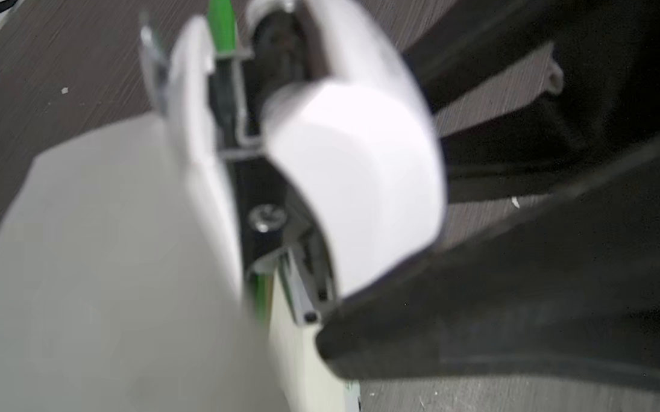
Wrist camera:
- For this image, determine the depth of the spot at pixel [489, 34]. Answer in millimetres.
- That's 65 mm.
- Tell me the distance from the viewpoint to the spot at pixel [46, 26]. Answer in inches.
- 15.1 in or so.
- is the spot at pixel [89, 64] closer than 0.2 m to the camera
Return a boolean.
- False
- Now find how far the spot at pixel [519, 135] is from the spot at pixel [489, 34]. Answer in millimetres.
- That's roughly 41 mm.
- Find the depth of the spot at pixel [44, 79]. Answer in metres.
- I'd estimate 0.366 m.
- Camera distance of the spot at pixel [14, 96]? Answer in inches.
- Maybe 13.9 in.
